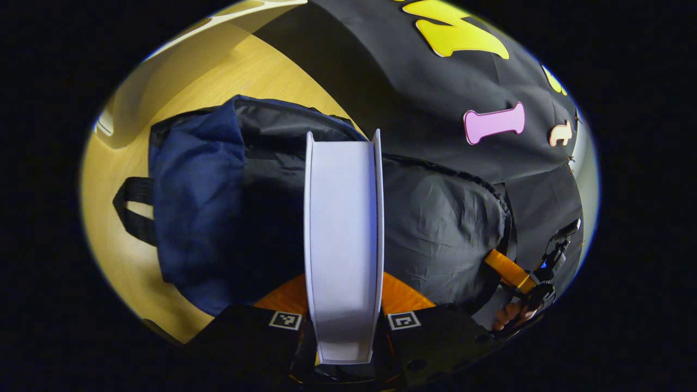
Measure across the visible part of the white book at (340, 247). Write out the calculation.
Physical span ≈ 4.2 cm
Edge pixels: (304, 247), (384, 247)
Apparent span = 384 - 304 = 80 px
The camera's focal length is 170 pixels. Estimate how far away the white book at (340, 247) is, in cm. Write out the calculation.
Distance = focal length * physical span / apparent span = 170 * 4.2 / 80 = 8.9 cm
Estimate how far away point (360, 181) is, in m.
0.09
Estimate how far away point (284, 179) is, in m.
0.18
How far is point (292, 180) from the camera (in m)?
0.19
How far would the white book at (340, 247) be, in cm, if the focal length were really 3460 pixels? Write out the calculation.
Distance = focal length * physical span / apparent span = 3460 * 4.2 / 80 = 181.7 cm
